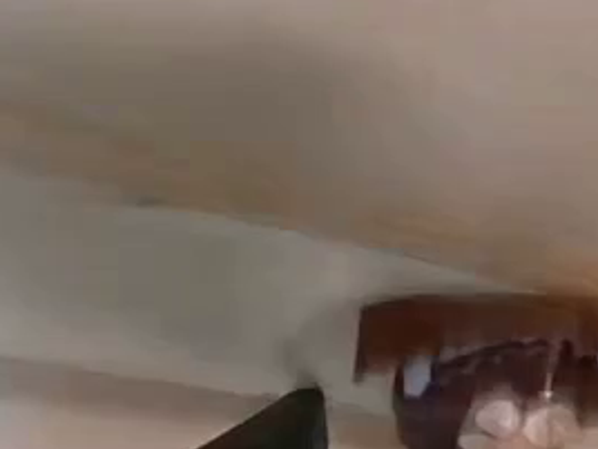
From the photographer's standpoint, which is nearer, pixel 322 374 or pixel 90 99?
pixel 90 99

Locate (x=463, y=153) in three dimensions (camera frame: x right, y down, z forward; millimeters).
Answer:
(16, -7, 71)

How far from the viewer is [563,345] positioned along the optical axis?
0.267ft

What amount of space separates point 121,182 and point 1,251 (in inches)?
0.72

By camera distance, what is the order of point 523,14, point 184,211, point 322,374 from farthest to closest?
point 322,374, point 184,211, point 523,14

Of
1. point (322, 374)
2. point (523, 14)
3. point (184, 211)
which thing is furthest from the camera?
point (322, 374)

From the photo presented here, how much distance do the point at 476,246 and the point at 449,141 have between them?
0.62 inches

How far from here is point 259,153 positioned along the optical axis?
7.3 centimetres

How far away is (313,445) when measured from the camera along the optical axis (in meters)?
0.096

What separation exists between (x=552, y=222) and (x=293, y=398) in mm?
45

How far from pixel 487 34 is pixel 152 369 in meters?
0.065

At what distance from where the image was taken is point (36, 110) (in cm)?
7.2

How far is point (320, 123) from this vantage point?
0.229ft

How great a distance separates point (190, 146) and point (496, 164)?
30mm

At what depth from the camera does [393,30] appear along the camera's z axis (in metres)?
0.062

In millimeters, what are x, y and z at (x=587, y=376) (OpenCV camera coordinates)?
(34, 18, 80)

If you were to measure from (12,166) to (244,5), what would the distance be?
30mm

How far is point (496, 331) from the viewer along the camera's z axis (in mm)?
85

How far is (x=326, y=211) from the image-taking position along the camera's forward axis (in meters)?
0.078

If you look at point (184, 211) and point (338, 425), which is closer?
point (184, 211)

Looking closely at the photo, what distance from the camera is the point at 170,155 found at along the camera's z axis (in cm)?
7.4

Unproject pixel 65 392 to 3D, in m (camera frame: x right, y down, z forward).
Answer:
(-0.032, 0.023, 0.107)

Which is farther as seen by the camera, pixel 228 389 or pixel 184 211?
pixel 228 389
